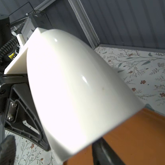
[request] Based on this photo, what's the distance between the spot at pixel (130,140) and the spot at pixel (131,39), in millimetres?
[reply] approx 452 mm
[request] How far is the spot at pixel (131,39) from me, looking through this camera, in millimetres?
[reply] Maybe 675 mm.
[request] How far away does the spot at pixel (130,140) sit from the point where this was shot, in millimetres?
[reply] Roughly 381 mm.
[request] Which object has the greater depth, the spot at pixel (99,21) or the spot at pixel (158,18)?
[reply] Farther: the spot at pixel (99,21)
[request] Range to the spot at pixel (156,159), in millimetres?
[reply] Looks like 332 mm.
